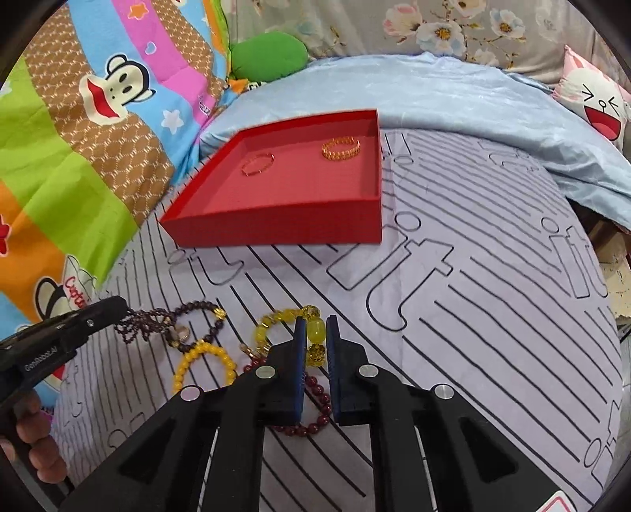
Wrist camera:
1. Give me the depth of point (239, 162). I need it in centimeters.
Somewhere near 38.1 centimeters.
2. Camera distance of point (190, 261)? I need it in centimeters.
It's 25.3 centimeters away.
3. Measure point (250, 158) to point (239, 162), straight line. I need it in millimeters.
Looks like 20 millimeters.
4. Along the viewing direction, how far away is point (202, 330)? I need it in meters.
That's 0.196 meters.
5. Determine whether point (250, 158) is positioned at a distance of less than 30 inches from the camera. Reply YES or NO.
YES
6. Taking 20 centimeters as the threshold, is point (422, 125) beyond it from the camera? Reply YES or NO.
YES
